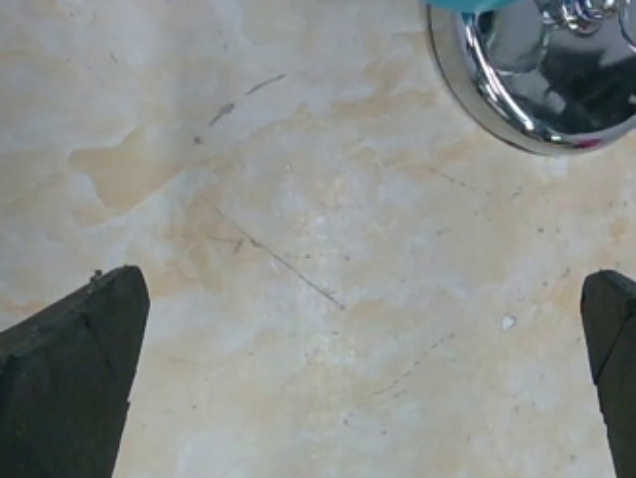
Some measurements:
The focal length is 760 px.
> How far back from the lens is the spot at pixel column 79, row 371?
12.0 centimeters.
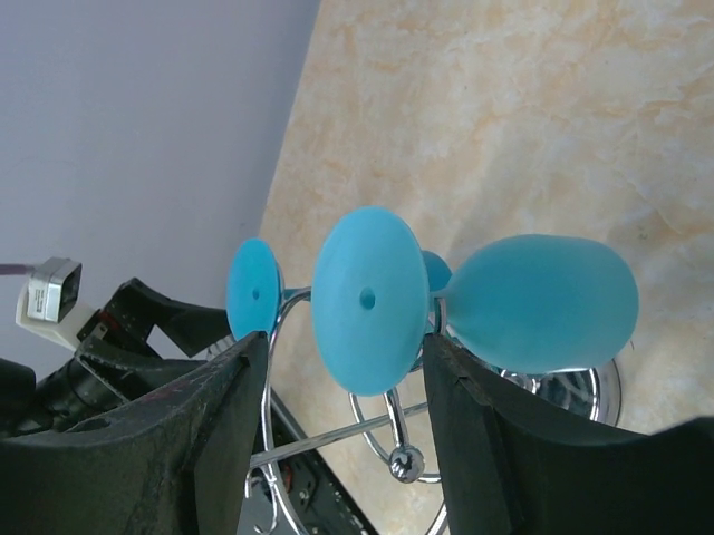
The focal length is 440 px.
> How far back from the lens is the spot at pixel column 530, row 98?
39.6 centimeters.
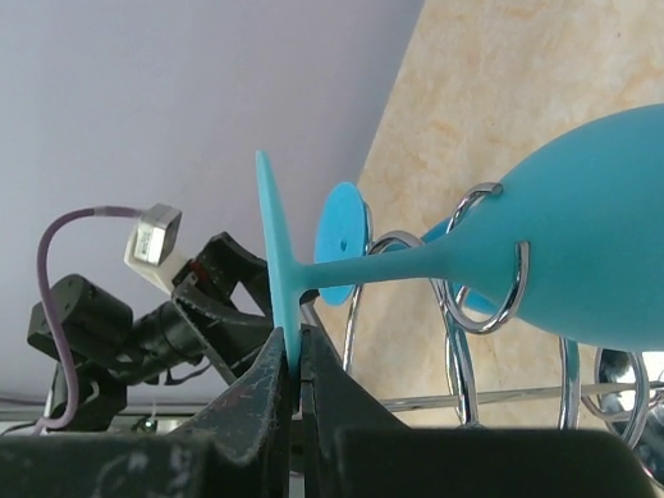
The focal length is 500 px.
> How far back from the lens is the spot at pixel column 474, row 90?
57.0 centimeters.
